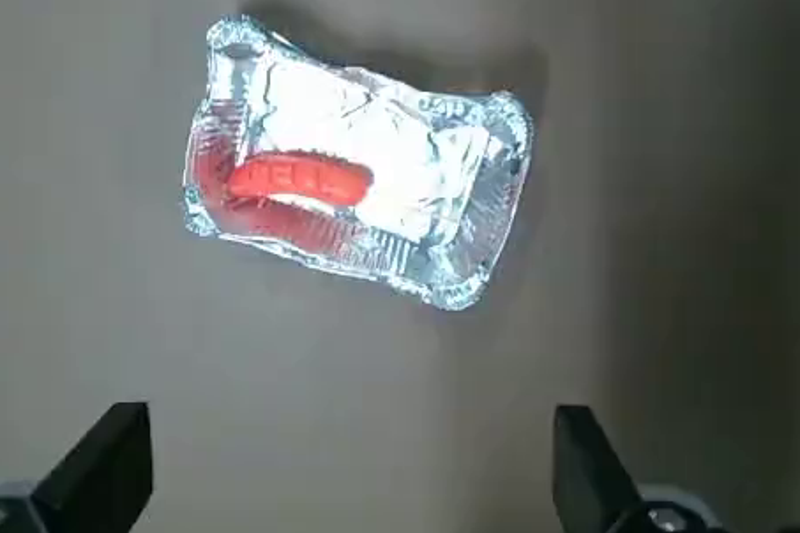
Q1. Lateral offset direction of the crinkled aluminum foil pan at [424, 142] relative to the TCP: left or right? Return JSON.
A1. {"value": "right"}

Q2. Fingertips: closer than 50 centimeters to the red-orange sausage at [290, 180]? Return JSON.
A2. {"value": true}

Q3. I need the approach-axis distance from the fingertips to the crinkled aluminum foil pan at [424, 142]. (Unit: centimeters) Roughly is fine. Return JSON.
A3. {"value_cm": 32}

